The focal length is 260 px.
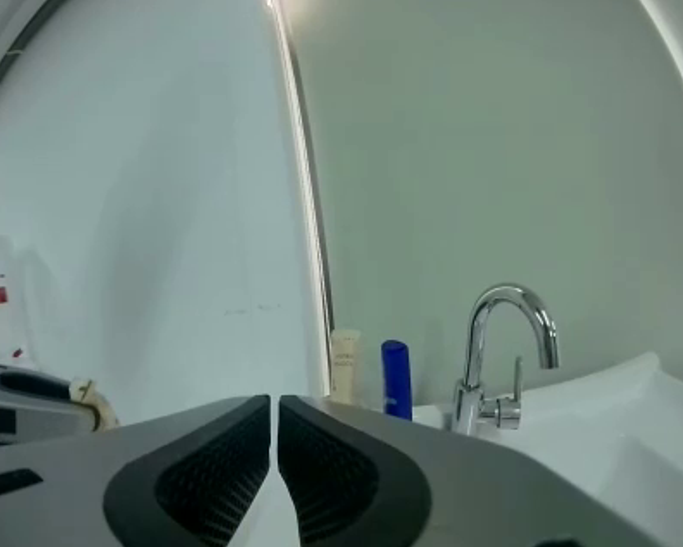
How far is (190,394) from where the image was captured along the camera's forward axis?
45.1cm

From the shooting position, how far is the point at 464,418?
348mm

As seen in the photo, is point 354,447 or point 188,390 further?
point 188,390

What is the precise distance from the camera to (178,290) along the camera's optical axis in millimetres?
440

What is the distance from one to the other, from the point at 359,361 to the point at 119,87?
0.863 m

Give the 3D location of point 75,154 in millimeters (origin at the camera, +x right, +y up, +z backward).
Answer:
(-724, 339, -446)

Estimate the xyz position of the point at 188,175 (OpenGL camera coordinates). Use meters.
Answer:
(-0.289, 0.193, -0.425)

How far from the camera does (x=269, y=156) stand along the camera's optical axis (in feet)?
1.354

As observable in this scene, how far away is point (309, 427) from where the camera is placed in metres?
0.080

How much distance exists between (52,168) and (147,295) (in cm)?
59.7

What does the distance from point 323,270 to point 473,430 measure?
0.395 m

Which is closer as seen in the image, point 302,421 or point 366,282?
point 302,421

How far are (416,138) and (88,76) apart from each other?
96.8cm

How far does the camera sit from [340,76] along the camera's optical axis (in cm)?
53.3

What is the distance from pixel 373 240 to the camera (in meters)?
0.550

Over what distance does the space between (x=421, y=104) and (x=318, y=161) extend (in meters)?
0.268

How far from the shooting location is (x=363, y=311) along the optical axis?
0.559 meters

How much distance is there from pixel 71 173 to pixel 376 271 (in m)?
0.858

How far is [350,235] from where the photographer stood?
0.554 m

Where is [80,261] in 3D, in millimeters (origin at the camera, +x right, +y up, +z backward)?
(-661, 26, -459)
